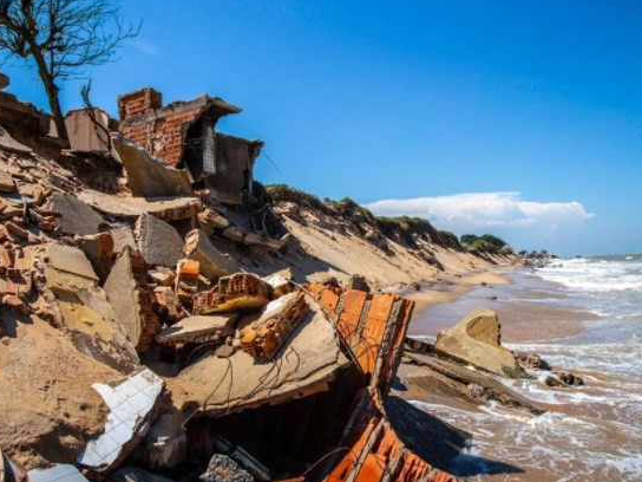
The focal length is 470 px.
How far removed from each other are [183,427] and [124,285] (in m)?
1.96

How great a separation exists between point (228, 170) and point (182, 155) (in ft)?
5.32

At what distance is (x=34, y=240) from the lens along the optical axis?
5.42 metres

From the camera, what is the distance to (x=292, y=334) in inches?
185

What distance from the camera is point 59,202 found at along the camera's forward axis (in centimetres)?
662

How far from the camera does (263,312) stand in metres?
5.07

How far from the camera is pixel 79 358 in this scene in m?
4.03

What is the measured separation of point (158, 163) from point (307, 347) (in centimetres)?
684

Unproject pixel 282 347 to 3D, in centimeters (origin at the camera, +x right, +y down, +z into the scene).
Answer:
(-37, 103, 453)

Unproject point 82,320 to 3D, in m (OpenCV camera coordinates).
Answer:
(-2.31, 0.77, 4.53)

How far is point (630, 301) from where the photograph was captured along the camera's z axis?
808 inches

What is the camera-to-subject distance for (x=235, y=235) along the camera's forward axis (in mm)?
12225

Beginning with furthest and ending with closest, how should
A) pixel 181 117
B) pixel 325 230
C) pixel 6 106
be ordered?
pixel 325 230
pixel 181 117
pixel 6 106

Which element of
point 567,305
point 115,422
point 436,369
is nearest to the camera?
point 115,422

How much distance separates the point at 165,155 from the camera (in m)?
13.1

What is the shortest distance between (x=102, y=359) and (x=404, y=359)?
547 centimetres

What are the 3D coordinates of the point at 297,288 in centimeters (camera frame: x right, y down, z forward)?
(-27, 57, 556)

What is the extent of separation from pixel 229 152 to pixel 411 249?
81.8 ft

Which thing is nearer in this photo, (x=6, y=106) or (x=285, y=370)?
(x=285, y=370)

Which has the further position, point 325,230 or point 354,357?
point 325,230

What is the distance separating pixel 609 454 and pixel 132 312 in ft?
19.1

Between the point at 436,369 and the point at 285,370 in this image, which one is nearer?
the point at 285,370

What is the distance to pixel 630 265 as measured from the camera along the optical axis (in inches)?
2188
